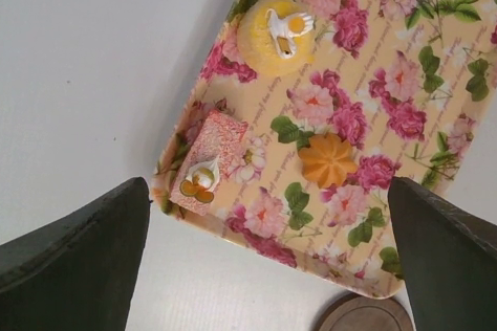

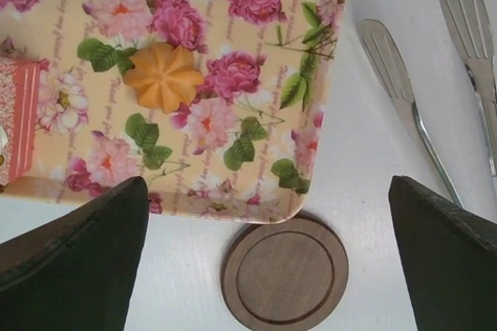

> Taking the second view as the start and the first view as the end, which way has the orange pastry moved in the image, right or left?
right
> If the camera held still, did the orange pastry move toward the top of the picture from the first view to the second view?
yes
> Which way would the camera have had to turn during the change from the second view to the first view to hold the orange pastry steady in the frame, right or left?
right
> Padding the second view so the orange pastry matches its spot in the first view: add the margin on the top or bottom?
top
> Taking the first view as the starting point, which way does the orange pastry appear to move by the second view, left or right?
left
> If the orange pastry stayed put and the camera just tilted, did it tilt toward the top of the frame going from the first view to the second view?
no
